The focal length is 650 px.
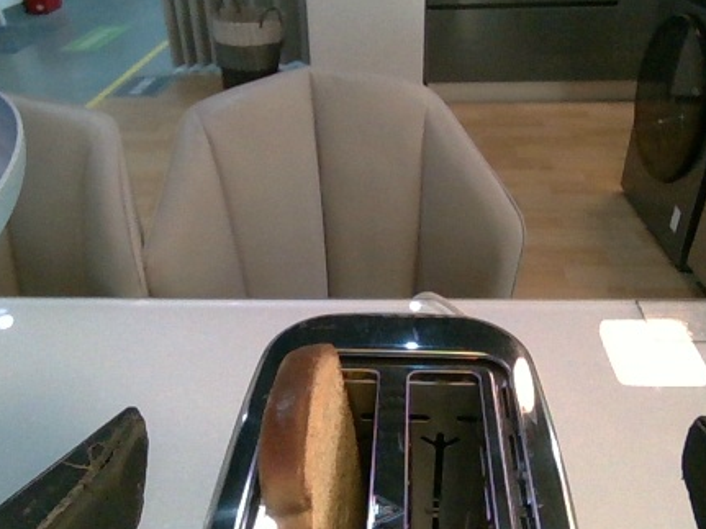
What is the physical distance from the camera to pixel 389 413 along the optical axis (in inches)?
12.18

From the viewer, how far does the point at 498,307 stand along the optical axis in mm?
712

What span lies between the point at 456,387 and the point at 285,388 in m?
0.10

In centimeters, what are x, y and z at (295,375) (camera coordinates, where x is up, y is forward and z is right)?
(-4.7, 27.6, -2.4)

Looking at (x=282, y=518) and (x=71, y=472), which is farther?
(x=282, y=518)

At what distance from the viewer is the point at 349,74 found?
2.917 ft

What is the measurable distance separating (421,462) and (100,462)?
0.30 meters

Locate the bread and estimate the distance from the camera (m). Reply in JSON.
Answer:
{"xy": [310, 485], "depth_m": 0.240}

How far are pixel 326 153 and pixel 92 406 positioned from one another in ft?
1.49

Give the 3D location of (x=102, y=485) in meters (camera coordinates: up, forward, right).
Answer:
(-0.028, 0.082, -0.032)

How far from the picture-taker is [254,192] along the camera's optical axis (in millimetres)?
866

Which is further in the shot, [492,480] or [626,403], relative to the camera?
[626,403]

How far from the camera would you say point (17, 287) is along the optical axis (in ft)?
2.91

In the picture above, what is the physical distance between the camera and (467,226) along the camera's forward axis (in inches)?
34.08

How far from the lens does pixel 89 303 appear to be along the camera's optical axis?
2.443 feet

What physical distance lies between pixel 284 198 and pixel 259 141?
81mm

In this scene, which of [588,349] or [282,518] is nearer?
[282,518]

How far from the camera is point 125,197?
2.619 feet
